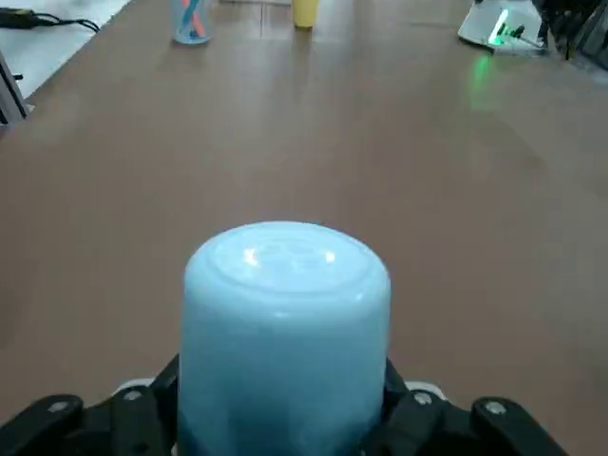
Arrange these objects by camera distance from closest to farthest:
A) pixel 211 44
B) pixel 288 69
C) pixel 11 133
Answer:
1. pixel 11 133
2. pixel 288 69
3. pixel 211 44

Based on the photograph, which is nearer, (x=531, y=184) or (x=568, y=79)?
(x=531, y=184)

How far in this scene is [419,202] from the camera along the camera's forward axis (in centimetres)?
49.8

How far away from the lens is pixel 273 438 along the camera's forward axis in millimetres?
89

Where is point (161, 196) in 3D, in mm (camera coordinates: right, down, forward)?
(-184, -47, 469)

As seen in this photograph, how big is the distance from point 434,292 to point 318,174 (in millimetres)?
231

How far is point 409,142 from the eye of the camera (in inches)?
23.89

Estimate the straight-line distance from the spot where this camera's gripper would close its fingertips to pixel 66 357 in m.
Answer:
0.259

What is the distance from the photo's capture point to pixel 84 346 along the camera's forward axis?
0.323m

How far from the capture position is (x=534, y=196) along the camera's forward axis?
1.737ft

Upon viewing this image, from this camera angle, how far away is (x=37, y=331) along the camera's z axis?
1.081 ft

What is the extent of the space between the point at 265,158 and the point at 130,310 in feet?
0.949

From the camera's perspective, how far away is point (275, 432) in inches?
3.50

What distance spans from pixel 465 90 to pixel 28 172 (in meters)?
0.792

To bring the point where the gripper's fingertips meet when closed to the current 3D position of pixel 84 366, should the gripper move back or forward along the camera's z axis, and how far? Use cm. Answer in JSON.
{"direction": "forward", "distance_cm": 15.4}

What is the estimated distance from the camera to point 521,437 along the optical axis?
85 millimetres

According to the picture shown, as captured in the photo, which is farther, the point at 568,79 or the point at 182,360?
the point at 568,79

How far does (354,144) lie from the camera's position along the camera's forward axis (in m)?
0.590

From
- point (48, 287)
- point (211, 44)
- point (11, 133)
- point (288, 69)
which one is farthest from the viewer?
point (211, 44)

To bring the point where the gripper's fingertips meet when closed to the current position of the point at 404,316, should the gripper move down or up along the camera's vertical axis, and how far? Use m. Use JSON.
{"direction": "down", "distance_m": 0.033}

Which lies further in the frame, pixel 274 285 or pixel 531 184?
pixel 531 184

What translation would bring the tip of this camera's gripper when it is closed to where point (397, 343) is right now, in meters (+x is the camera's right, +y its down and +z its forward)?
(0.095, 0.054, 0.192)

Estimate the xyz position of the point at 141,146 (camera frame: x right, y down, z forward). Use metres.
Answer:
(-0.244, -0.128, 0.543)

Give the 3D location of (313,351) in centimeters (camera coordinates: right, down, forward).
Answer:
(0.2, 2.8, 8.6)

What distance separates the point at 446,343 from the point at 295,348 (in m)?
0.310

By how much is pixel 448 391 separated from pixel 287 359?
28.7 centimetres

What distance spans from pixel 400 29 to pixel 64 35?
2.810ft
